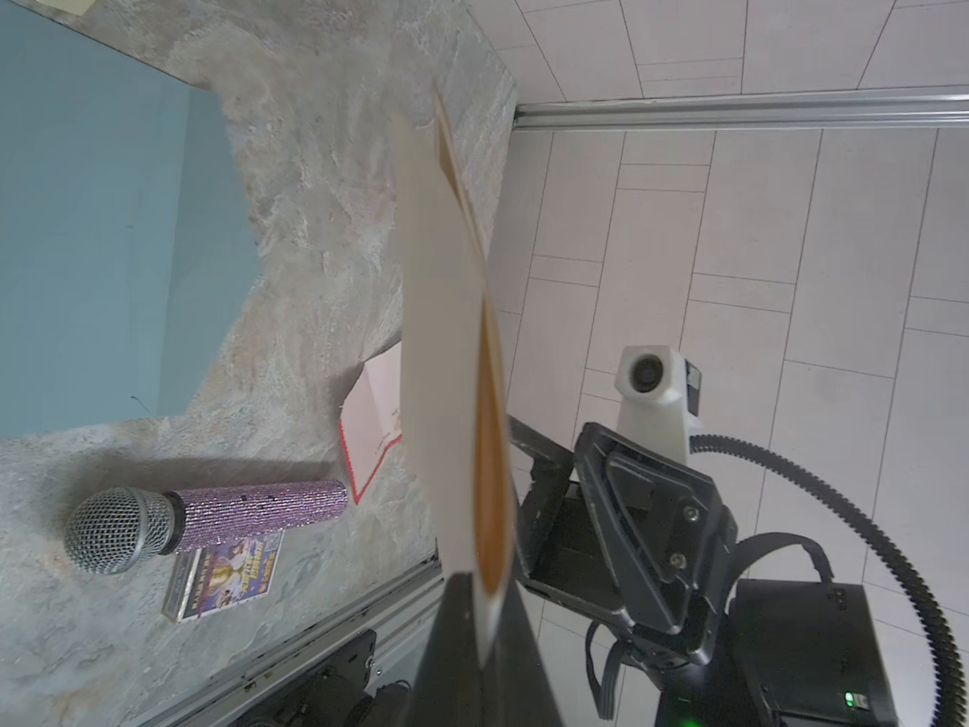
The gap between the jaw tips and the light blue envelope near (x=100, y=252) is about 328 millimeters.
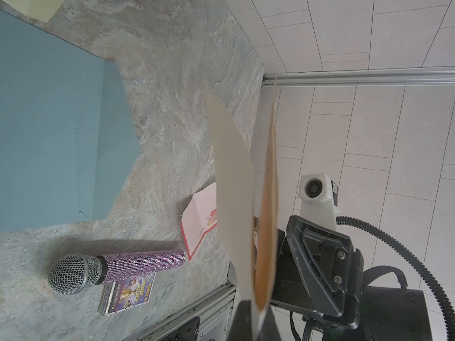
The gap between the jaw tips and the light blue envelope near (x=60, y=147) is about 328 millimeters.
